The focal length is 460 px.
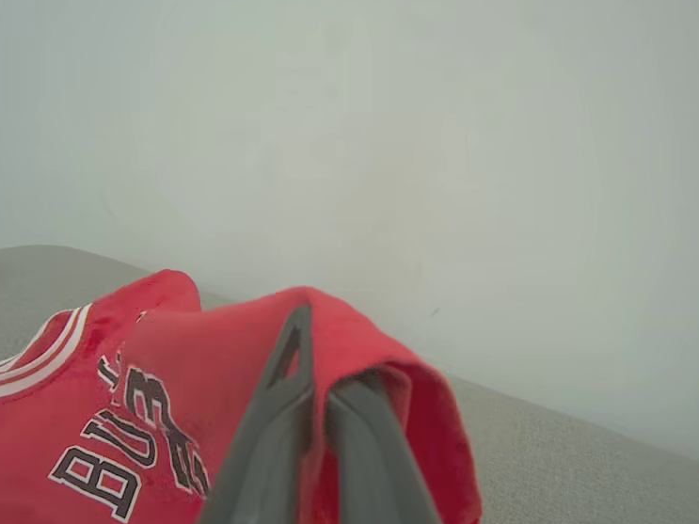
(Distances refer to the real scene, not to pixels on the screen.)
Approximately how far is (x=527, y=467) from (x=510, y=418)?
2.61 inches

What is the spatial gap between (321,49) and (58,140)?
519 mm

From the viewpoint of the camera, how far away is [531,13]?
49.4cm

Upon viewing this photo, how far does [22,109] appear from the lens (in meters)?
0.818

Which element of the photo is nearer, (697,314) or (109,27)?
(697,314)

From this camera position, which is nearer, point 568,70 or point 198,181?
point 568,70

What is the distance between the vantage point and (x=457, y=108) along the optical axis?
540 mm

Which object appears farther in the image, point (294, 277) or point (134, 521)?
point (294, 277)

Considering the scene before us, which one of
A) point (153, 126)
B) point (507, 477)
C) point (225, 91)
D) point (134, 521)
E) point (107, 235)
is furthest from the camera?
point (107, 235)

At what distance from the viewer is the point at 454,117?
1.783 feet

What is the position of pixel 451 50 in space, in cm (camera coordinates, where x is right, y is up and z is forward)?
(11.2, 23.3, 53.1)

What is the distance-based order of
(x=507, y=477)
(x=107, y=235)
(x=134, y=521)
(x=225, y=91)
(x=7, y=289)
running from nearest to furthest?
(x=134, y=521), (x=507, y=477), (x=7, y=289), (x=225, y=91), (x=107, y=235)

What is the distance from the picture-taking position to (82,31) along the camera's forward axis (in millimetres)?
727

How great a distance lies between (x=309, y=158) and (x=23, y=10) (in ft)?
1.895

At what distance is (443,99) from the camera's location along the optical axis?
545 millimetres

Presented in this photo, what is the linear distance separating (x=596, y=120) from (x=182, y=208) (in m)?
0.570

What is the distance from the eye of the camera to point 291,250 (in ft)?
2.178

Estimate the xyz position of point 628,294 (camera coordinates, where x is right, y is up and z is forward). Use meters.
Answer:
(0.309, -0.037, 0.509)

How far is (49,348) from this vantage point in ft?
1.135

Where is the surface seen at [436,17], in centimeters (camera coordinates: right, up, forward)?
(9.5, 26.8, 53.1)

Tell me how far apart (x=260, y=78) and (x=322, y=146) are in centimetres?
12.4

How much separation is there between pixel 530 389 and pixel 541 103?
33.5 centimetres

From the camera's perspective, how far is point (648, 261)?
49.6 centimetres
